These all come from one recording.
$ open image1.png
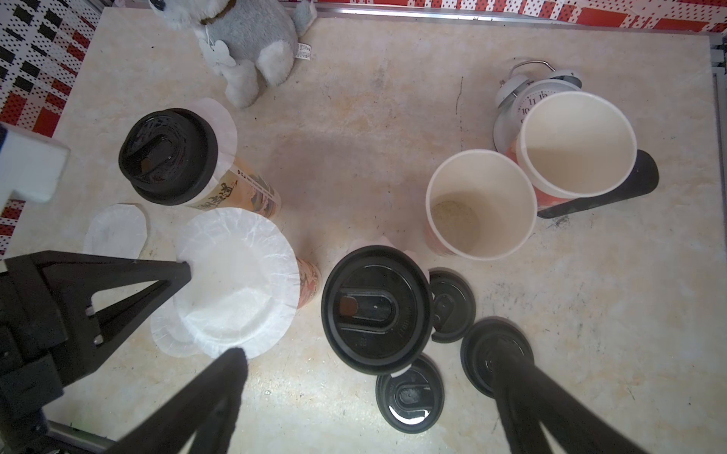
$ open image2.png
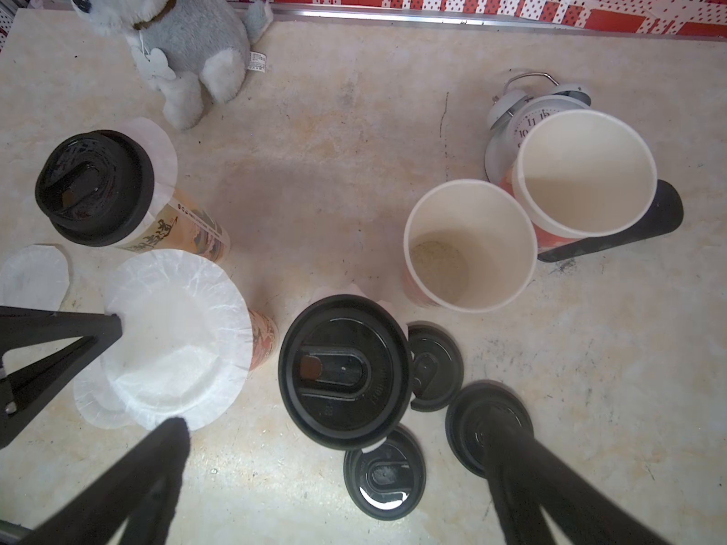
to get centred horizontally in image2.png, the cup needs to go left.
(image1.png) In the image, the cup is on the right.
